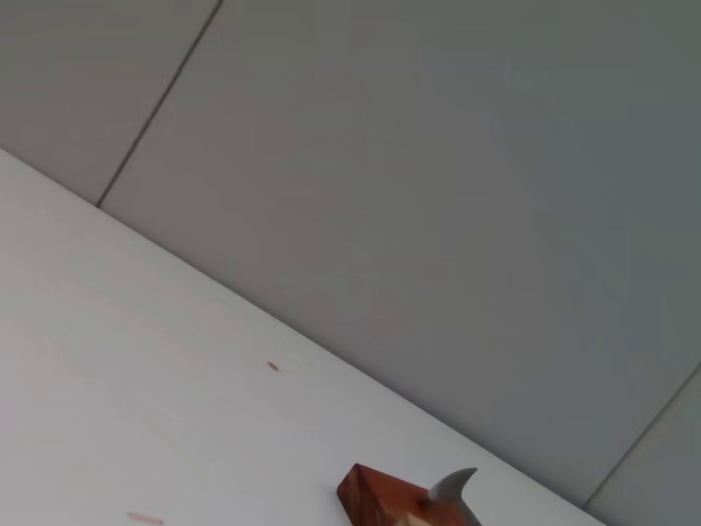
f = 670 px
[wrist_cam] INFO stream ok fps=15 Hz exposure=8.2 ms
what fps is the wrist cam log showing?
The log shows 15 Hz.
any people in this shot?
No, nobody in view.
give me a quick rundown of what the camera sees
A pale, mostly empty surface runs diagonally across the frame, with plain grey panels behind it. At the bottom edge there's a reddish-brown block, partly cut off, with a curved, pointed grey thing next to it. A couple of small reddish marks are on the surface.
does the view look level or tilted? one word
Tilted
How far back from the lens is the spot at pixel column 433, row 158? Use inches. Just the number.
16.5
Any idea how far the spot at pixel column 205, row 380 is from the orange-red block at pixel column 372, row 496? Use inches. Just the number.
3.5
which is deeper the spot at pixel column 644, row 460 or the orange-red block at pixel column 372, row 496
spot at pixel column 644, row 460
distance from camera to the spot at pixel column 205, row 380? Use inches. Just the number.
11.4
